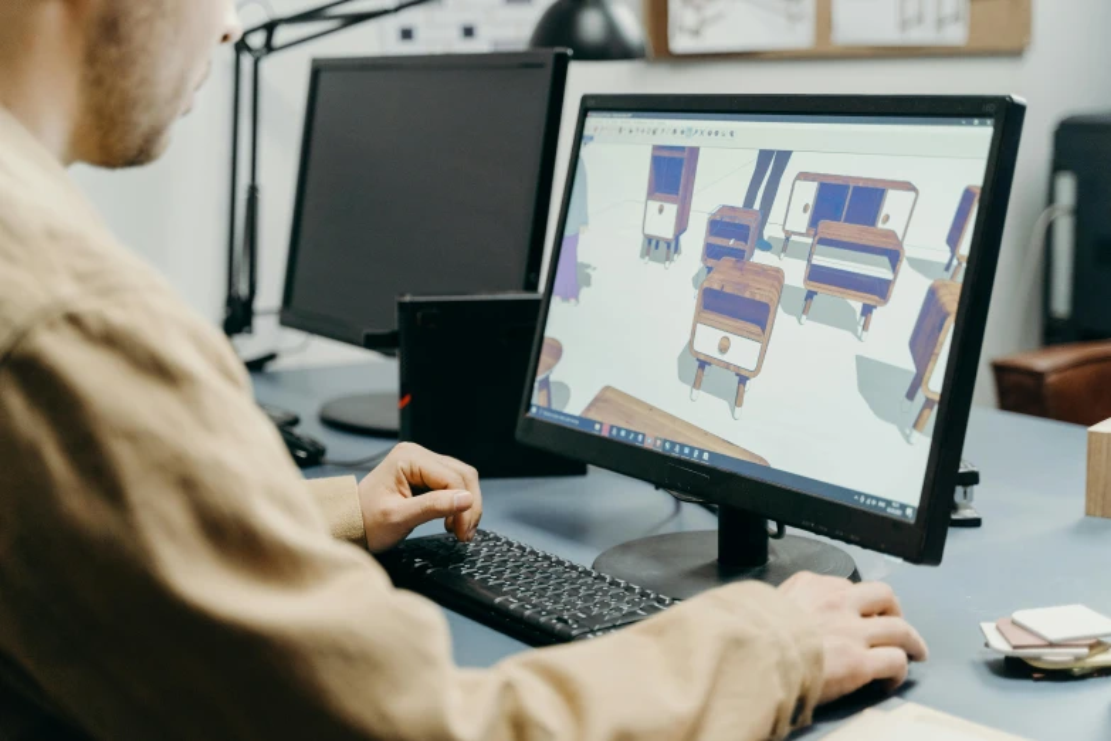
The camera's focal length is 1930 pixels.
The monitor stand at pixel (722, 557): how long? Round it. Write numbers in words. Twenty-three centimetres
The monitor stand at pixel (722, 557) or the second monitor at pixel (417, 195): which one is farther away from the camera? The second monitor
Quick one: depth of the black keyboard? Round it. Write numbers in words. One hundred seventy centimetres
